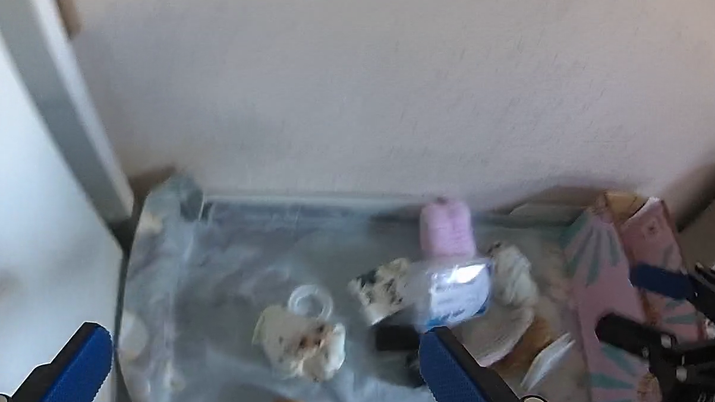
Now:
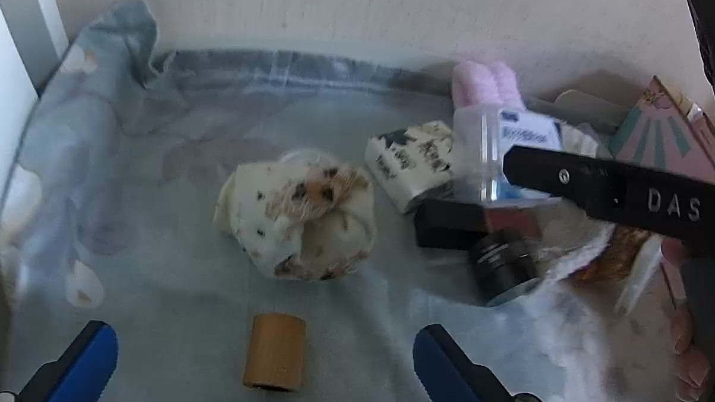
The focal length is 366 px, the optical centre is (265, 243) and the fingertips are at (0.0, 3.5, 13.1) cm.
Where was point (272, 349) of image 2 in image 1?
out of view
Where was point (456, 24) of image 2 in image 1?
[428, 176]
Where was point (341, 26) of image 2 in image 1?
[339, 182]
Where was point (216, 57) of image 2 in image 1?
[246, 207]
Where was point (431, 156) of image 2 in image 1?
[390, 293]
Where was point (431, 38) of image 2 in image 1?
[409, 186]
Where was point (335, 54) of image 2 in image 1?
[332, 207]
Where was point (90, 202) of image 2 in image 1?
[173, 328]
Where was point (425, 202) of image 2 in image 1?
[382, 326]
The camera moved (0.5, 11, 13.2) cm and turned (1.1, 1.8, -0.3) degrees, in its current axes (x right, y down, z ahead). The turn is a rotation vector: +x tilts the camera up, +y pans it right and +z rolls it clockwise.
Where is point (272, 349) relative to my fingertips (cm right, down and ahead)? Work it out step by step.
Same point in image 1: out of view, so can't triangulate
Depth by eye: about 16.2 cm
Right of the camera = (x - centre x) * depth / focal length = (272 - 265) * 16.2 / 366 = 0.3 cm
Down from the camera = (y - centre y) * depth / focal length = (349 - 243) * 16.2 / 366 = 4.7 cm
Offset = (right, down, depth) - fingertips = (0.3, 4.7, 16.2) - (0.0, 3.5, 13.1) = (0.3, 1.2, 3.1) cm
If I closed now, would that point be between the fingertips? no
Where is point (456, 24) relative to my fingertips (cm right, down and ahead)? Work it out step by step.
Same point in image 1: (428, 176)
Lens distortion: too large to triangulate
Depth by eye: about 21.1 cm
Right of the camera: about 14.3 cm
Down from the camera: about -16.5 cm
Offset = (right, down, depth) - fingertips = (14.3, -16.5, 21.1) - (0.0, 3.5, 13.1) = (14.3, -20.0, 8.0) cm
If I closed now, would that point be between the fingertips? no
